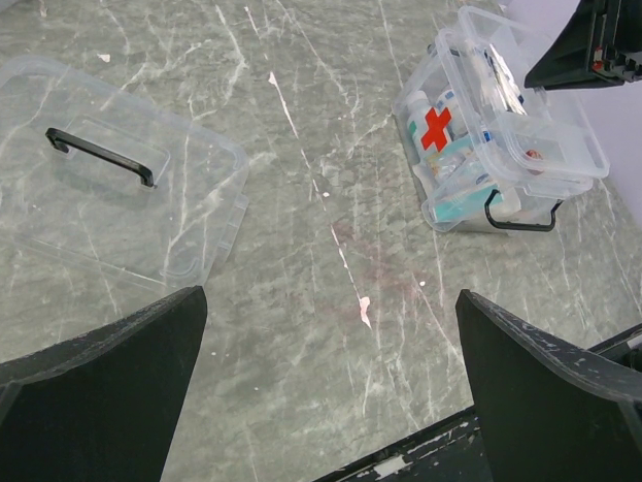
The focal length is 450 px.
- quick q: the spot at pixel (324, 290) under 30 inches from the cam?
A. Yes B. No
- A
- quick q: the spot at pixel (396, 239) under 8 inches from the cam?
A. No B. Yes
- A
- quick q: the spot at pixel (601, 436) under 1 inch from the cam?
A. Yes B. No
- B
